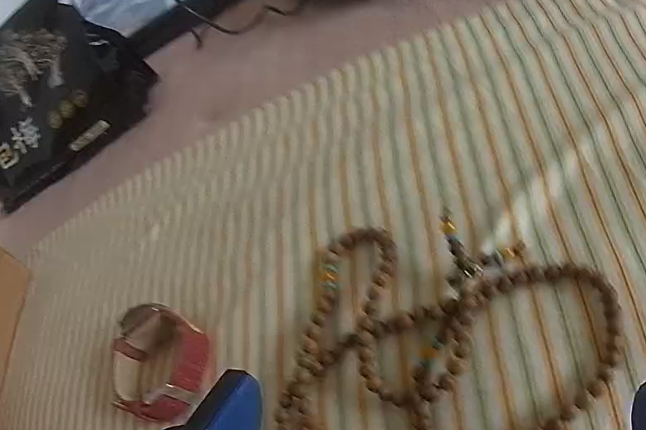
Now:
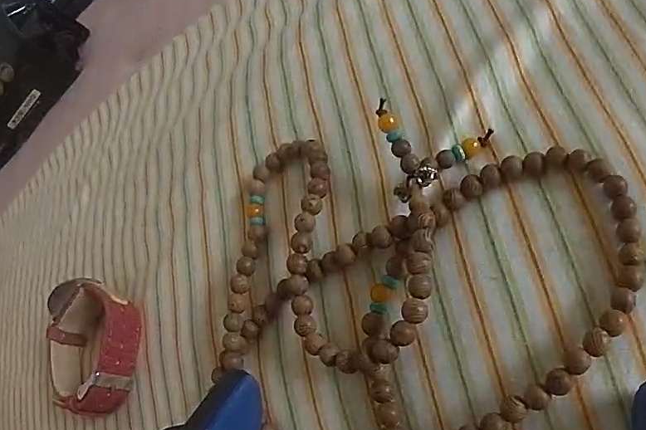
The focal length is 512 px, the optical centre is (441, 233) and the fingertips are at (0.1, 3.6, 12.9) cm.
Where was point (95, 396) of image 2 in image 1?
[162, 404]
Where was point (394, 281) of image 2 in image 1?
[439, 344]
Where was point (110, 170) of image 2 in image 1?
[184, 216]
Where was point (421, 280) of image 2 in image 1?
[462, 344]
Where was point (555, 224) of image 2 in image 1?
[562, 317]
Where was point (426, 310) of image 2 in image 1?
[464, 367]
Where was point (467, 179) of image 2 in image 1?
[503, 278]
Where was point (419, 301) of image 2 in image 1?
[460, 360]
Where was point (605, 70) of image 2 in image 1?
[612, 207]
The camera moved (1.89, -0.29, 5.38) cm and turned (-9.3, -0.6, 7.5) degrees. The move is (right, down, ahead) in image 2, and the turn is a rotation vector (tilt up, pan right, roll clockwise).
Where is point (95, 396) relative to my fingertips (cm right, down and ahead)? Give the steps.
Match in image 1: (162, 404)
Lens distortion: too large to triangulate
Depth ≈ 16.2 cm
Right of the camera ≈ -13.7 cm
Down from the camera ≈ 6.5 cm
From the fingertips = (right, down, depth) - fingertips = (-13.7, 6.5, 16.2) - (0.1, 3.6, 12.9) = (-13.8, 2.9, 3.3) cm
Would the fingertips close on that exact spot? no
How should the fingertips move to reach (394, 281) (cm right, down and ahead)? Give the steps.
Match in image 1: (439, 344)
Lens distortion: small
With the camera's turn undone = (439, 344) rotated by (9.3, 0.6, -7.5) degrees = (453, 258)
Parallax in x = 453 - 394 = 59 px
Pixels from centre = 453 - 441 = 12 px
Depth = (focal length · move right - pixels from centre · move ahead) / parallax = (512 · 1.89 - 12 · 5.38) / 59 = (967.68 - 64.56) / 59 = 903.12 / 59 = 15.3 cm
Right of the camera = (x - centre x) · depth / focal length = (394 - 441) · 15.3 / 512 = -1.4 cm
Down from the camera = (y - centre y) · depth / focal length = (281 - 233) · 15.3 / 512 = 1.4 cm
From the fingertips = (right, down, depth) - fingertips = (-1.4, 1.4, 15.3) - (0.1, 3.6, 12.9) = (-1.5, -2.2, 2.4) cm
Would the fingertips close on that exact spot? no
